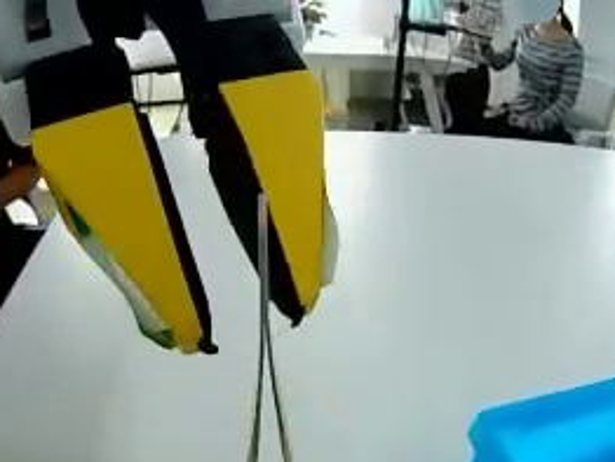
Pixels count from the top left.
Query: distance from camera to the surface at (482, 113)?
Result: In camera coordinates, the surface at (482, 113) has a depth of 224.5 centimeters.
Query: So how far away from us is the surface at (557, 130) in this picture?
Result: Along the camera's viewing axis, the surface at (557, 130) is 190.7 centimeters out.
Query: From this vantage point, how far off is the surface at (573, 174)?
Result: The range from the camera to the surface at (573, 174) is 65.7 centimeters.
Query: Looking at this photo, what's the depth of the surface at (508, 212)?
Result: The surface at (508, 212) sits 50.2 centimeters from the camera.
